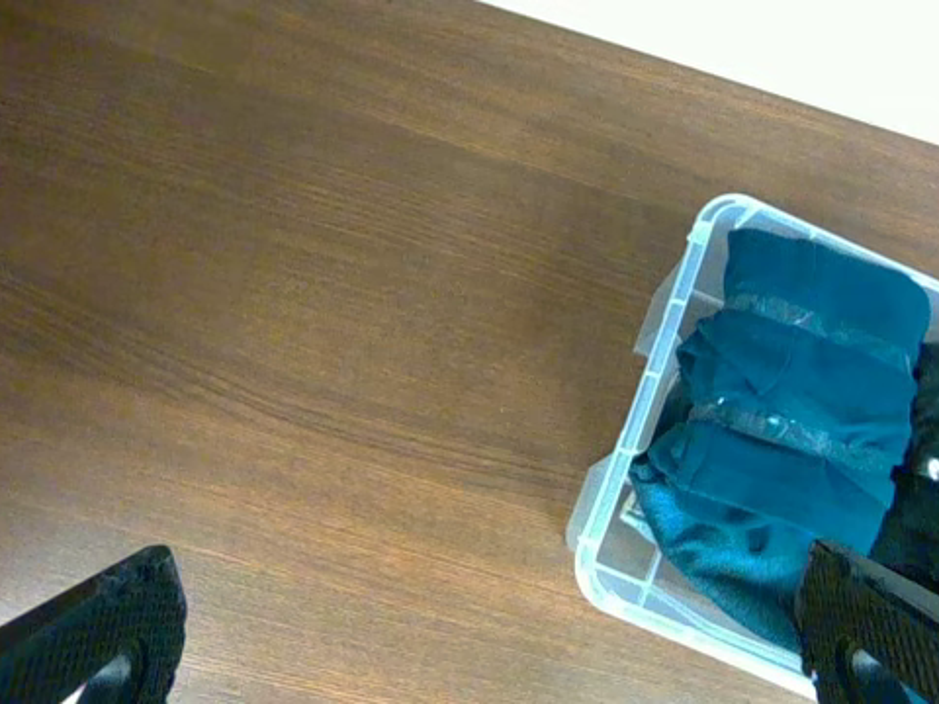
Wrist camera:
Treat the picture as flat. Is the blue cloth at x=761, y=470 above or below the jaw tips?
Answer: Above.
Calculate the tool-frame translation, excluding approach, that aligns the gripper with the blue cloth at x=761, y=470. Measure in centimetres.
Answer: 15.7 cm to the right and 15.6 cm down.
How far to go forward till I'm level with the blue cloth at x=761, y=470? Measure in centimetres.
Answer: About 23.8 cm.
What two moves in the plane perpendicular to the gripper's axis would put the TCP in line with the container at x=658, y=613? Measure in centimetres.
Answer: 9.3 cm to the right and 22.6 cm down.
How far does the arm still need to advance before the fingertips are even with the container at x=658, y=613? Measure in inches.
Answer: About 7.7 in.
